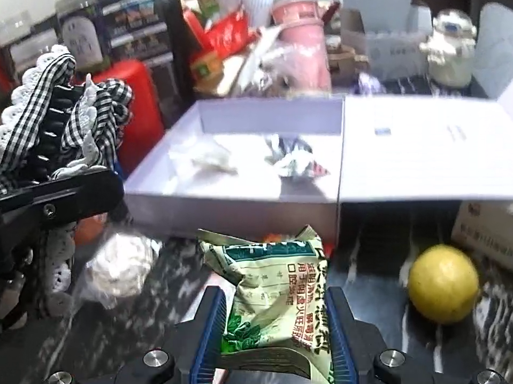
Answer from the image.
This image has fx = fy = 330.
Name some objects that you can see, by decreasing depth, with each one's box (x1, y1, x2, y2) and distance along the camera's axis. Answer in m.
clear plastic bag: [262, 44, 331, 92], 0.474 m
clear plastic bag: [169, 134, 236, 181], 0.383 m
clear plastic bag: [75, 225, 162, 309], 0.289 m
yellow round fruit: [408, 245, 479, 324], 0.206 m

